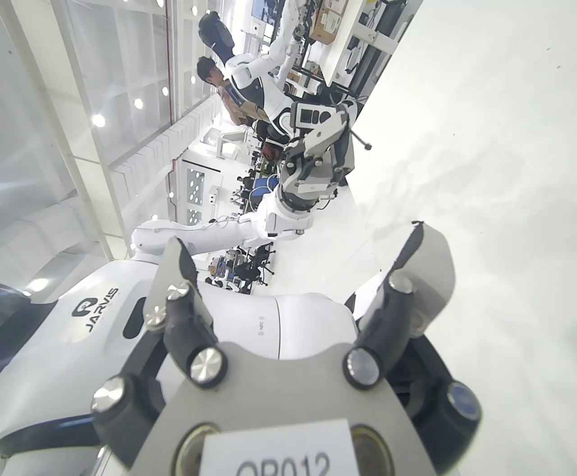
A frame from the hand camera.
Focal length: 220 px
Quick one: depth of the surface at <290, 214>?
Approximately 33.8 cm.

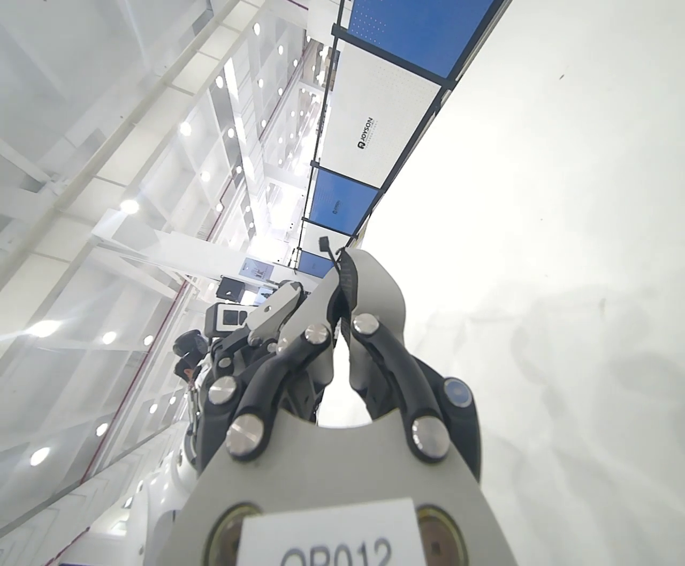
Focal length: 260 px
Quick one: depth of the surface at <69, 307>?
Approximately 392.0 cm.

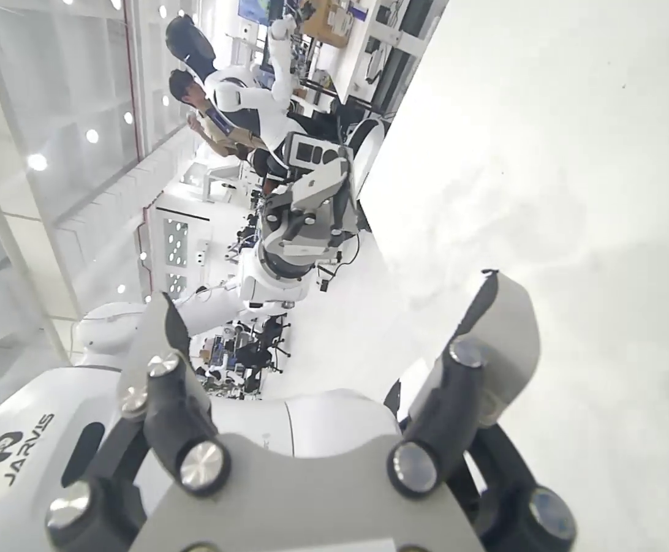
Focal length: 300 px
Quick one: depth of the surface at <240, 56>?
Approximately 472.6 cm.

